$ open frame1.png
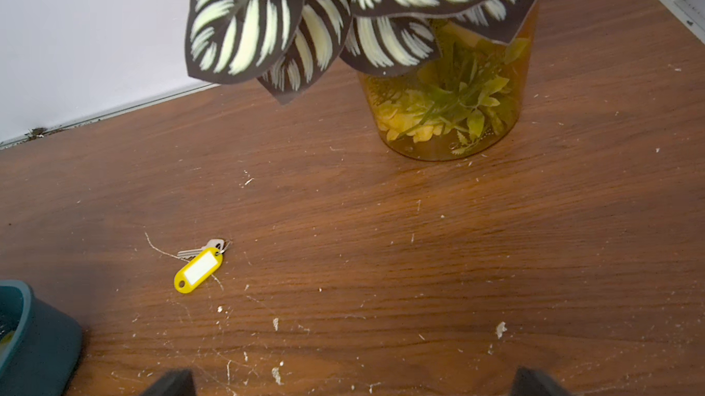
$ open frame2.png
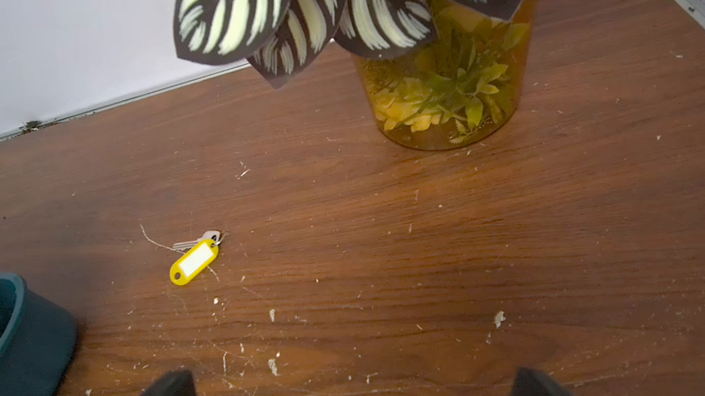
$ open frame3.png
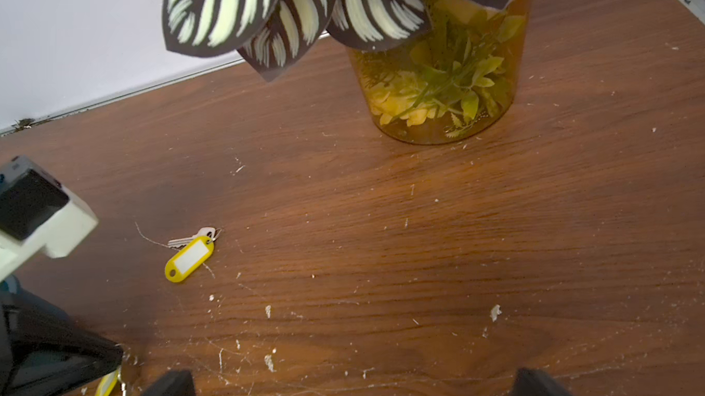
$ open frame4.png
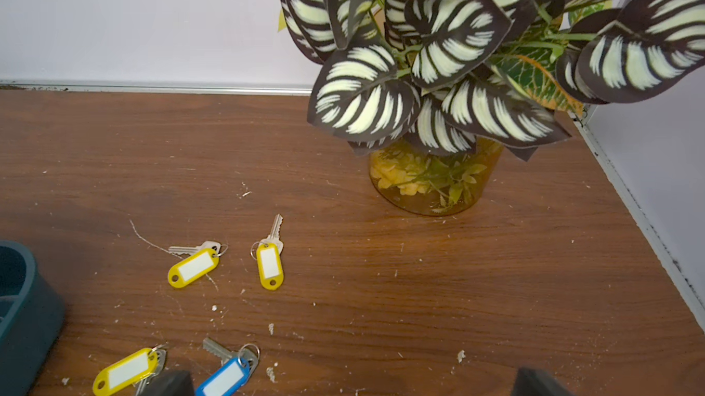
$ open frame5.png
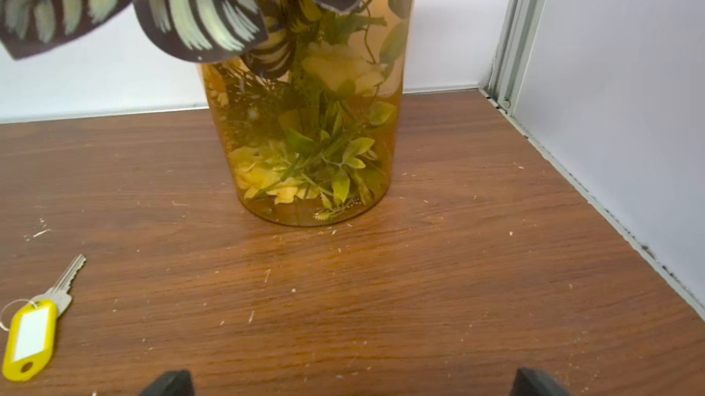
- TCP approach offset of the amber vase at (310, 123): 17 cm
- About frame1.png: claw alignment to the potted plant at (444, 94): 7 cm to the right, 3 cm up
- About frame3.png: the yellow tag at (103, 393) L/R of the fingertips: left
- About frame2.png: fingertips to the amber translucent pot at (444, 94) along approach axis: 22 cm
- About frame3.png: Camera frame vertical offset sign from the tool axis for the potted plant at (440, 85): up
